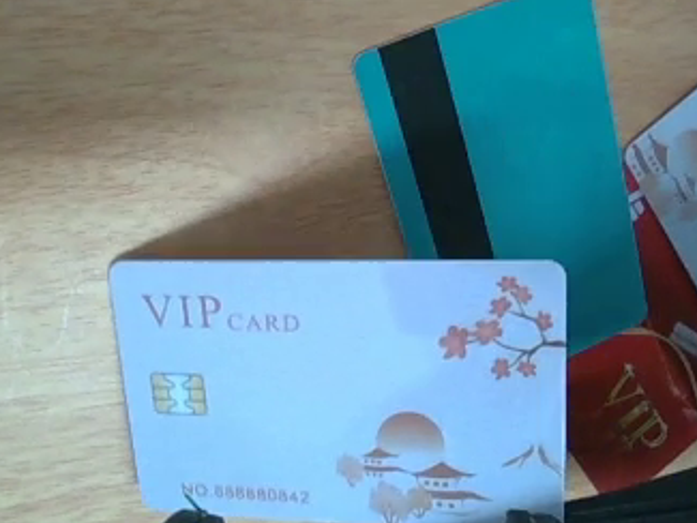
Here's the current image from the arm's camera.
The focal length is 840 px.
Query: If the robot must leave behind whichever item appears nearer the top of the photo, which of the white card at x=305, y=391 or the teal credit card at x=485, y=106 does it take?
Result: the white card
Query: Pushing the white card at x=305, y=391 in a straight line until it touches the teal credit card at x=485, y=106: which way does the white card at x=305, y=391 travel in the camera's view, right or left?
Result: right
Query: Cutting a strip off one side of this photo to lose the teal credit card at x=485, y=106 but keep the white card at x=305, y=391, which side should I cut, left or right?
Result: right
Query: If this picture were rotated 90 degrees clockwise, which of the teal credit card at x=485, y=106 or the white card at x=305, y=391 would be further left?
Result: the white card
